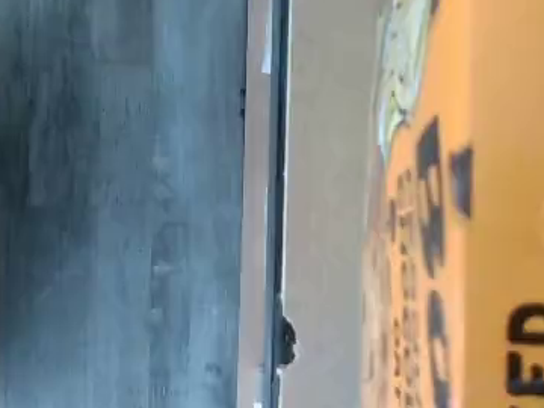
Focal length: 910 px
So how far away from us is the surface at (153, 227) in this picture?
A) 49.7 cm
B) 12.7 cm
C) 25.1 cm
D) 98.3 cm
D
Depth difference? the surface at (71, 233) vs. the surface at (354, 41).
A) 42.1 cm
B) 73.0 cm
B
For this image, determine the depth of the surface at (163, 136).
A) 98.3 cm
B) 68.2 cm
A
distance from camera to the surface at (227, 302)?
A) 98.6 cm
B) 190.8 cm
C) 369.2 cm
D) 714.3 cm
A
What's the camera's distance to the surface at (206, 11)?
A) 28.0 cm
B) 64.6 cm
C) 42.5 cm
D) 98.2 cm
D
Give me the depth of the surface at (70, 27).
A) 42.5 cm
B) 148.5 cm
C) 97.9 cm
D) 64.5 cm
C
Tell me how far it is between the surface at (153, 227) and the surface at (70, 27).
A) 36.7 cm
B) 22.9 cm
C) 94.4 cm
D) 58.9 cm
B
